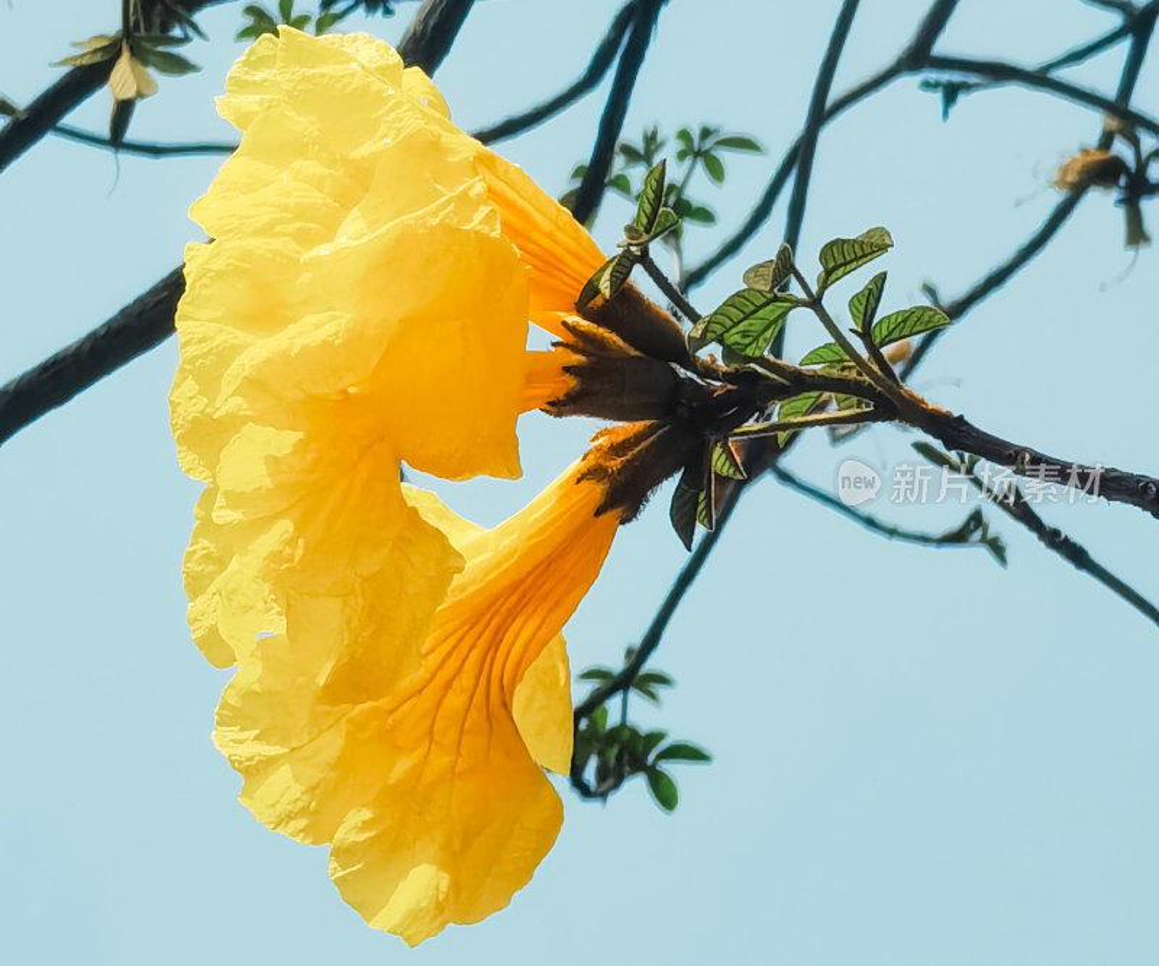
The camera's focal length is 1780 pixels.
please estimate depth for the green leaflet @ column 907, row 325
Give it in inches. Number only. 9.0
